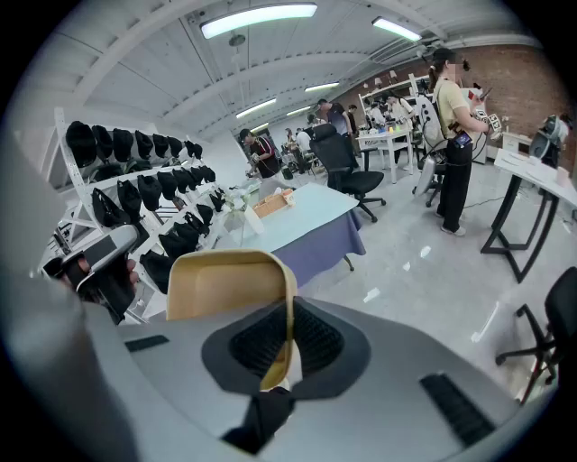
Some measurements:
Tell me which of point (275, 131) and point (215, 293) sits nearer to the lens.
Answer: Comparing how far point (275, 131) and point (215, 293) are from the camera, the nearer is point (215, 293).
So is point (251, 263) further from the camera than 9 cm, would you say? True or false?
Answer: true
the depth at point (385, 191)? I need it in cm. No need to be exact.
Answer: In this image, the depth of point (385, 191) is roughly 182 cm.
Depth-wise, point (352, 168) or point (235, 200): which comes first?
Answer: For point (352, 168) versus point (235, 200), closer to the camera is point (235, 200).
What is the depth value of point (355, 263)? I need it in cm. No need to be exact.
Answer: In camera coordinates, point (355, 263) has a depth of 118 cm.
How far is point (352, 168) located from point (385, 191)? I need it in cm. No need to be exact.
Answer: Point (352, 168) and point (385, 191) are 68 cm apart.
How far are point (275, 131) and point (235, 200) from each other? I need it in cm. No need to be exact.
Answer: distance from point (275, 131) to point (235, 200) is roughly 613 cm
